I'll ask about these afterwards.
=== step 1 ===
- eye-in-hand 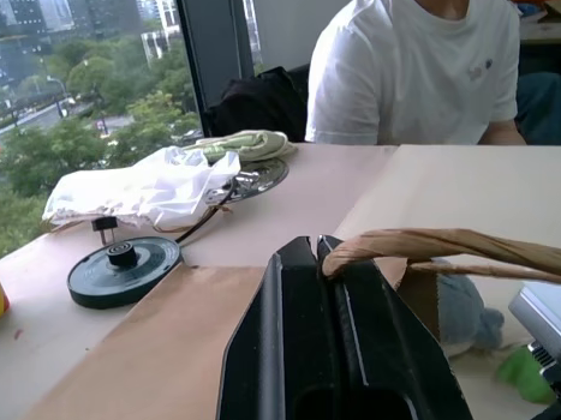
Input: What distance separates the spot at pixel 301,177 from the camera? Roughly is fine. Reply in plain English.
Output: The picture puts the spot at pixel 301,177 at a depth of 26 inches.
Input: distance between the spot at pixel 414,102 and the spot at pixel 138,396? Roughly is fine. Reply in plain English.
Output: Going straight from the spot at pixel 414,102 to the spot at pixel 138,396 covers 31 inches.
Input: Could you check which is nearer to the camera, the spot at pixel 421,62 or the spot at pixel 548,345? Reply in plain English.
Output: Weighing the spot at pixel 421,62 against the spot at pixel 548,345 for camera distance, the nearer is the spot at pixel 548,345.
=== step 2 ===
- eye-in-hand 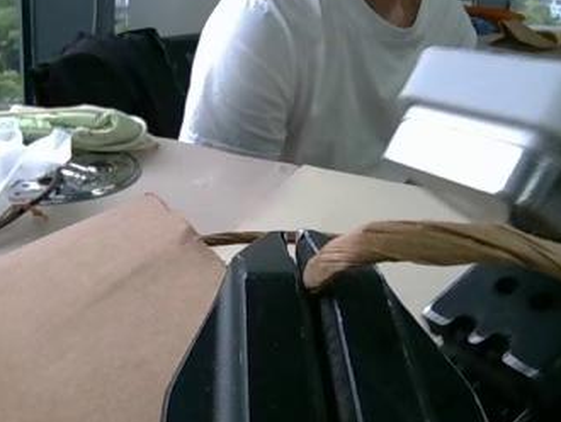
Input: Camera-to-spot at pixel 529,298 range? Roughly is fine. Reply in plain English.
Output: The scene depth at the spot at pixel 529,298 is 6 inches.
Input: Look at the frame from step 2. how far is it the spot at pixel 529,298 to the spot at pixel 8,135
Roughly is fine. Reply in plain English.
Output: Between the spot at pixel 529,298 and the spot at pixel 8,135, the distance is 22 inches.
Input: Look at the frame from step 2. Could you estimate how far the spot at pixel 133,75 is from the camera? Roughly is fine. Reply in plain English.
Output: The spot at pixel 133,75 is at a depth of 37 inches.
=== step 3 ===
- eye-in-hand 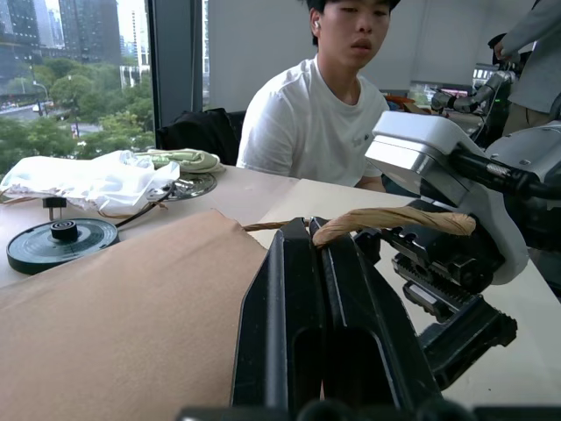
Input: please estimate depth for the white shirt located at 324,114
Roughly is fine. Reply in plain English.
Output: The white shirt located at 324,114 has a depth from the camera of 33 inches.
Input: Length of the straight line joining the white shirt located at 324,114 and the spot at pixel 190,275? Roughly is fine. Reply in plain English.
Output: The actual distance between the white shirt located at 324,114 and the spot at pixel 190,275 is close to 30 inches.
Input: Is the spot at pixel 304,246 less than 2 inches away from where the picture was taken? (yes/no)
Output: No.
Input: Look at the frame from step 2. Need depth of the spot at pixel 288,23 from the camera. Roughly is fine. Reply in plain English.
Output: Along the camera's viewing axis, the spot at pixel 288,23 is 33 inches out.
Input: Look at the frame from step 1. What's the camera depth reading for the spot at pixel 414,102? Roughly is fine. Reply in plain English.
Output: The spot at pixel 414,102 is at a depth of 34 inches.
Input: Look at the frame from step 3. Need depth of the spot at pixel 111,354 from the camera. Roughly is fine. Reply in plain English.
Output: In camera coordinates, the spot at pixel 111,354 has a depth of 5 inches.
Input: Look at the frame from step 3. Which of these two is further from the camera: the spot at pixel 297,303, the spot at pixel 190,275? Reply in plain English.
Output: Comparing the spot at pixel 297,303 with the spot at pixel 190,275, the object at greater depth is the spot at pixel 190,275.
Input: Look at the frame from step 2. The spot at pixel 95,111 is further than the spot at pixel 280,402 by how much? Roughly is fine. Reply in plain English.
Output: Depth-wise, the spot at pixel 95,111 exceeds the spot at pixel 280,402 by 26 inches.
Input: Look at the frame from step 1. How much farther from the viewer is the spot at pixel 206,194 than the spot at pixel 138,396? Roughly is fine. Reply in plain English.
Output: The camera's distance to the spot at pixel 206,194 is greater than its distance to the spot at pixel 138,396 by 15 inches.
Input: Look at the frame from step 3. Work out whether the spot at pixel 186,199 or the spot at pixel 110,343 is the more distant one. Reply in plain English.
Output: Between the spot at pixel 110,343 and the spot at pixel 186,199, the one that lies farther from the camera is the spot at pixel 186,199.
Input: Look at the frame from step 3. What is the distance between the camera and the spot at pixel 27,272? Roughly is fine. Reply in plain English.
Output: From the lens, the spot at pixel 27,272 is about 14 inches away.
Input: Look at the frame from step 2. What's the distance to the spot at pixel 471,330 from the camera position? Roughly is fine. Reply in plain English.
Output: From where the picture was taken, the spot at pixel 471,330 is about 6 inches away.
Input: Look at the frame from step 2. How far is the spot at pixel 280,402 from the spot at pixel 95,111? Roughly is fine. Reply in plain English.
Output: The estimated distance from the spot at pixel 95,111 to the spot at pixel 280,402 is 27 inches.
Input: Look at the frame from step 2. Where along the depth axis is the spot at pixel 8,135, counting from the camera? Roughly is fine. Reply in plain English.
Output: The distance from the camera to the spot at pixel 8,135 is 24 inches.
